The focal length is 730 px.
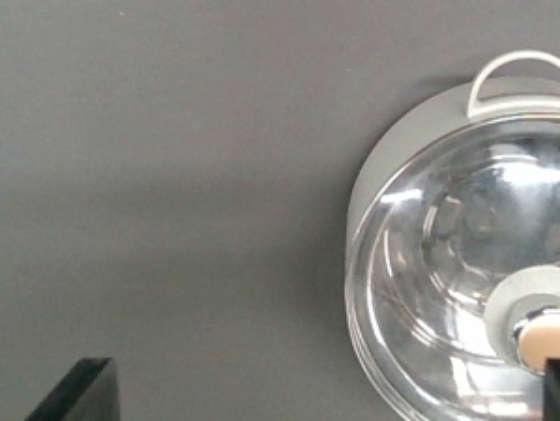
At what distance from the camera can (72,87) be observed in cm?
58.5

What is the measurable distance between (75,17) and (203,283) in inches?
9.35

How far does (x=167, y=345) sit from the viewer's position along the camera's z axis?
0.65 m

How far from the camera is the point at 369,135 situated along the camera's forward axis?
1.860 ft

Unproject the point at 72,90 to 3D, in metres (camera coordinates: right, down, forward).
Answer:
(-0.163, -0.096, 0.586)

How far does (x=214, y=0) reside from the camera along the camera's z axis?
0.55m

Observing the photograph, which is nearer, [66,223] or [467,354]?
[467,354]

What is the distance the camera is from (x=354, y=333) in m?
0.47

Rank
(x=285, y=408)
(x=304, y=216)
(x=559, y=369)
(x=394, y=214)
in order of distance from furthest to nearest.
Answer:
(x=285, y=408) → (x=304, y=216) → (x=394, y=214) → (x=559, y=369)

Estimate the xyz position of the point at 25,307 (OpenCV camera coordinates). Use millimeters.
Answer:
(-214, 80, 657)

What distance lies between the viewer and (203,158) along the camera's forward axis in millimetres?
591

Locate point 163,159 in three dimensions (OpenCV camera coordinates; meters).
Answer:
(-0.092, -0.042, 0.596)

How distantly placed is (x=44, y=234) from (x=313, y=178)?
0.756ft

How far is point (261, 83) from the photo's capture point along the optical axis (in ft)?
1.85

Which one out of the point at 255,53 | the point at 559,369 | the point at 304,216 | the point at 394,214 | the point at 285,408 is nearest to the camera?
the point at 559,369

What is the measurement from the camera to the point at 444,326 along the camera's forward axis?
565mm

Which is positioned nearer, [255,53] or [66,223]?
[255,53]

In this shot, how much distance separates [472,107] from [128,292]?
34.5 centimetres

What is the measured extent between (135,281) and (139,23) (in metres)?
0.22

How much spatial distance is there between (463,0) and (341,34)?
96mm

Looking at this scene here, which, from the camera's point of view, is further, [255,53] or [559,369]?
[255,53]

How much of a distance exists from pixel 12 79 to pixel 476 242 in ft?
1.28

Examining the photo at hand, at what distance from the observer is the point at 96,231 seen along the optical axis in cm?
62.4
